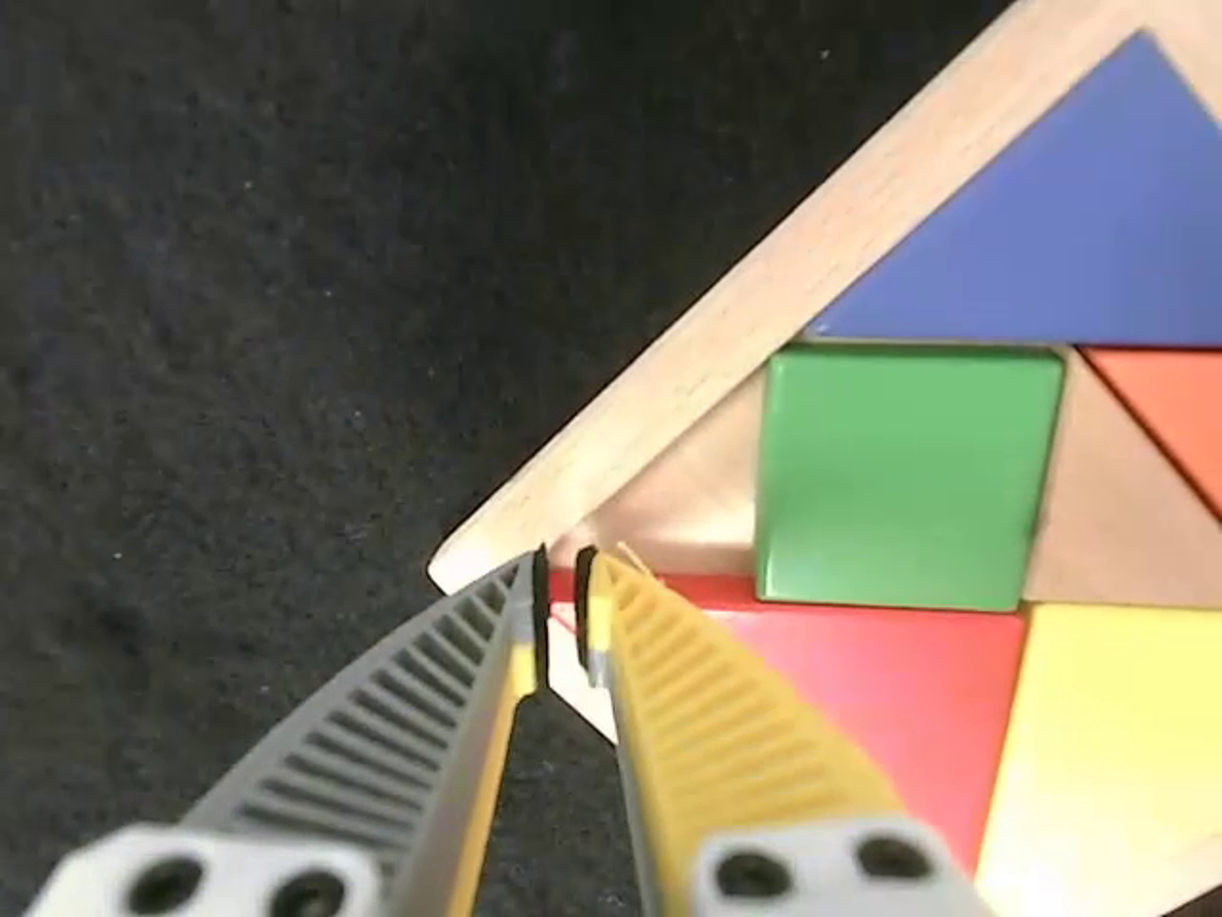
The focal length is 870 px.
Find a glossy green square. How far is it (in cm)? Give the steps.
Location: (907, 470)
Opposite edges: (756, 468), (1042, 482)
Size in pixels = √((1042 - 756)² + (482 - 468)²) = 286 px
Physical size ≈ 3.8 cm
Distance = focal length × physical size / size in pixels = 870 × 3.8 / 286 = 11.6 cm
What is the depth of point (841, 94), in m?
0.10
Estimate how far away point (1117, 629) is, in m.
0.13
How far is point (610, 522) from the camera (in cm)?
13.0
